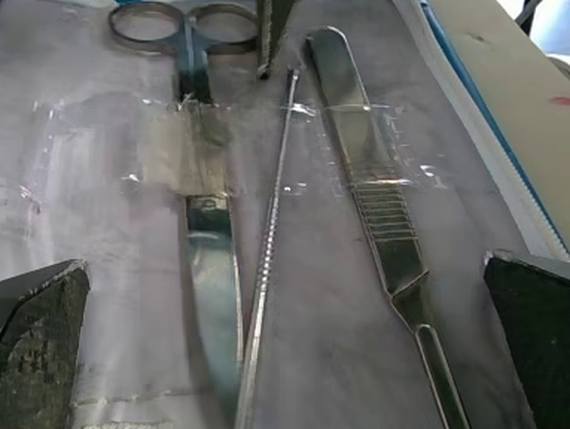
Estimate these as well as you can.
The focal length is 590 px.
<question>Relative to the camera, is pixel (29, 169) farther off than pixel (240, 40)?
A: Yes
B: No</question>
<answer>B</answer>
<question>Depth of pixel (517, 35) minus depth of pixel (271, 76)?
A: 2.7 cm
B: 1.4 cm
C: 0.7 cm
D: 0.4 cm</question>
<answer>A</answer>
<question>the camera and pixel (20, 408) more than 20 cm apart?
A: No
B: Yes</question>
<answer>A</answer>
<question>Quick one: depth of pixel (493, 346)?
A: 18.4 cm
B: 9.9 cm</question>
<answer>B</answer>
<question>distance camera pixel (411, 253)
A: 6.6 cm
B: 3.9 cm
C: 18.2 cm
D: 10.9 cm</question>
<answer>D</answer>
